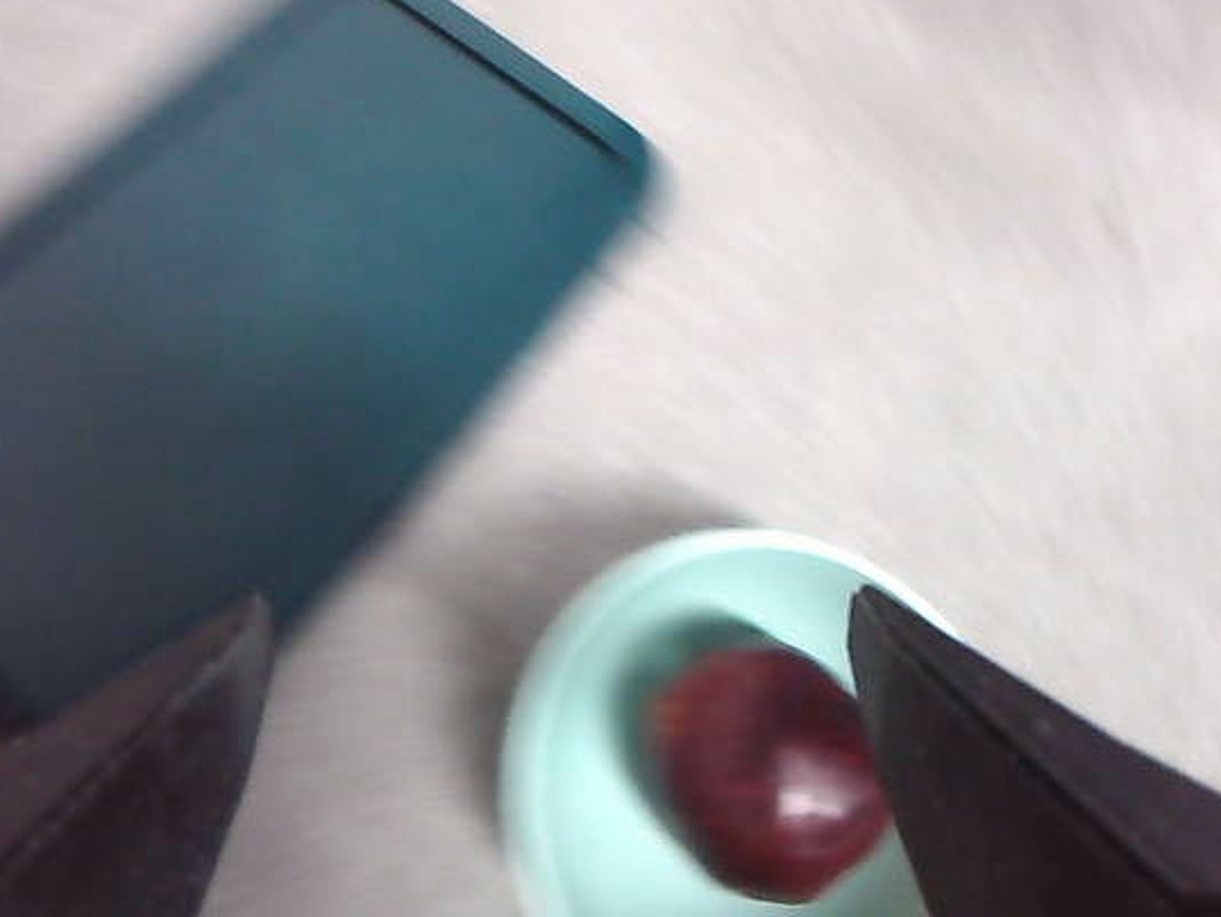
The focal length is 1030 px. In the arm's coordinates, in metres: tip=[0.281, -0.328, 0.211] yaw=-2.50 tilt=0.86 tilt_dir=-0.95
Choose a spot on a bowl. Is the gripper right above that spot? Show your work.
Bowl: at (588, 843)
Going straight down, the gripper lands at: (552, 803)
Gap right in the picture ~ 0.010 m
Gap up in the picture ~ -0.010 m
Picture right, in the arm's axes = (cos(yaw), sin(yaw)) = (cos(-2.50), sin(-2.50)) = (-0.801, -0.598)
Picture up, in the arm's axes = (-sin(yaw), cos(yaw)) = (0.598, -0.801)
Move = gap right * picture right + gap up * picture up = 0.010 * (-0.801, -0.598) + (-0.010) * (0.598, -0.801) = (-0.014, 0.002) m
Target = tip + move = (0.281, -0.328) + (-0.014, 0.002) = (0.267, -0.326) m
Distance to move = sqrt((-0.014)**2 + 0.002**2) = 0.014 m
Lined up (within 0.02 m)? 0.014 < 0.02, so yes
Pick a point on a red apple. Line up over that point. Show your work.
Red apple: at (756, 736)
Going straight down, the gripper lands at: (552, 803)
Gap right in the picture ~ 0.047 m
Gap up in the picture ~ 0.008 m
Picture right, in the arm's axes = (cos(yaw), sin(yaw)) = (cos(-2.50), sin(-2.50)) = (-0.801, -0.598)
Picture up, in the arm's axes = (-sin(yaw), cos(yaw)) = (0.598, -0.801)
Move = gap right * picture right + gap up * picture up = 0.047 * (-0.801, -0.598) + 0.008 * (0.598, -0.801) = (-0.033, -0.035) m
Target = tip + move = (0.281, -0.328) + (-0.033, -0.035) = (0.248, -0.363) m
Distance to move = sqrt((-0.033)**2 + (-0.035)**2) = 0.048 m
Lined up to begin with (within 0.02 m)? 0.048 >= 0.02, so no
